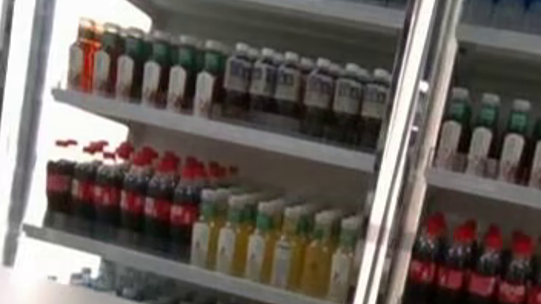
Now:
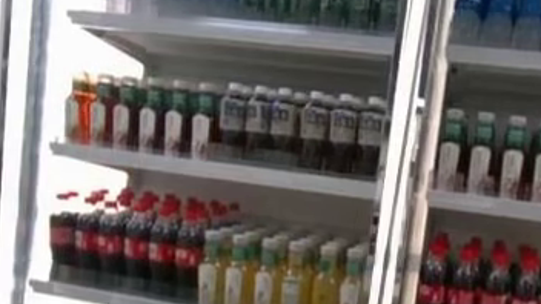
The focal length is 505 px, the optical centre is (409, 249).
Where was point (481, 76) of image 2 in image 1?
[489, 57]
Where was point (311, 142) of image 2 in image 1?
[314, 109]
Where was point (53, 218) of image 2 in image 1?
[50, 165]
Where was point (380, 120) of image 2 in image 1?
[384, 93]
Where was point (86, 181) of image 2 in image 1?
[86, 132]
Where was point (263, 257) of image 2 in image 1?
[258, 220]
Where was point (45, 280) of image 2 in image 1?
[39, 225]
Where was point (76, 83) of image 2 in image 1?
[81, 30]
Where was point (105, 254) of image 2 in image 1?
[100, 204]
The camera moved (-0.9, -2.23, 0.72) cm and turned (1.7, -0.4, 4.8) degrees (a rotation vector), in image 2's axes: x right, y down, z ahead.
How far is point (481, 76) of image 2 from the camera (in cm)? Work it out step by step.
Match in image 1: (489, 57)
Lens distortion: small
With the camera's turn undone = (489, 57) rotated by (-1.7, 0.4, -4.8) degrees = (476, 68)
Disparity in y = 68 − 76 = -8 px, too small to triangulate
Depth ≈ 125.4 cm
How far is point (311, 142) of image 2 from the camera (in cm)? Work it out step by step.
Match in image 1: (314, 109)
Lens distortion: small
With the camera's turn undone = (314, 109) rotated by (-1.7, 0.4, -4.8) degrees = (308, 133)
Disparity in y = 133 − 142 = -9 px, too small to triangulate
Depth ≈ 123.3 cm
